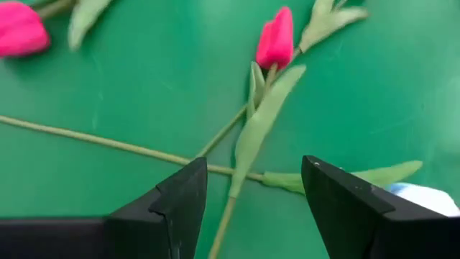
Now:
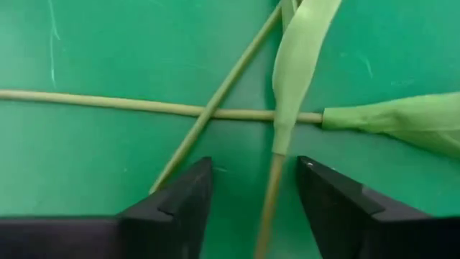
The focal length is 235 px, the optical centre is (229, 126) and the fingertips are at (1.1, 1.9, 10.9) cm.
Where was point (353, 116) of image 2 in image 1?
[281, 179]
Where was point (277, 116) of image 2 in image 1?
[235, 174]
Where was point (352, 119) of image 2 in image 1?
[281, 181]
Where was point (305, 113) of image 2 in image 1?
[252, 173]
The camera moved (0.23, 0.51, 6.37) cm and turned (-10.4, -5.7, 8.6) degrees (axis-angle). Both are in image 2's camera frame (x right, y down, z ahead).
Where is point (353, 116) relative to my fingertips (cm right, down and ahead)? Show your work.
In image 1: (281, 179)
Lens distortion: small
Without the rotation = (281, 179) rotated by (10.4, 5.7, -8.6) degrees = (309, 126)
Disparity in x = 309 - 353 = -44 px
Pixels from centre = 309 - 229 = 80 px
Depth = (focal length × move right - pixels from centre × move ahead) / disparity = (235 × 0.23 - 80 × 6.37) / (-44) = (54.05 - 509.6) / (-44) = -455.55 / (-44) = 10.4 cm
Right of the camera = (x - centre x) × depth / focal length = (353 - 229) × 10.4 / 235 = 5.5 cm
Down from the camera = (y - centre y) × depth / focal length = (116 - 126) × 10.4 / 235 = -0.4 cm
From the fingertips = (right, down, depth) - fingertips = (5.5, -0.4, 10.4) - (1.1, 1.9, 10.9) = (4.4, -2.3, -0.5) cm
Between the fingers? no
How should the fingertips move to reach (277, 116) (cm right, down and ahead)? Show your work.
In image 1: (235, 174)
Lens distortion: small
Without the rotation = (235, 174) rotated by (10.4, 5.7, -8.6) degrees = (262, 128)
Disparity in x = 262 - 277 = -15 px
Pixels from centre = 262 - 229 = 33 px
Depth = (focal length × move right - pixels from centre × move ahead) / disparity = (235 × 0.23 - 33 × 6.37) / (-15) = (54.05 - 210.21) / (-15) = -156.16 / (-15) = 10.4 cm
Right of the camera = (x - centre x) × depth / focal length = (277 - 229) × 10.4 / 235 = 2.1 cm
Down from the camera = (y - centre y) × depth / focal length = (116 - 126) × 10.4 / 235 = -0.4 cm
From the fingertips = (right, down, depth) - fingertips = (2.1, -0.4, 10.4) - (1.1, 1.9, 10.9) = (1.0, -2.3, -0.5) cm
Between the fingers? no
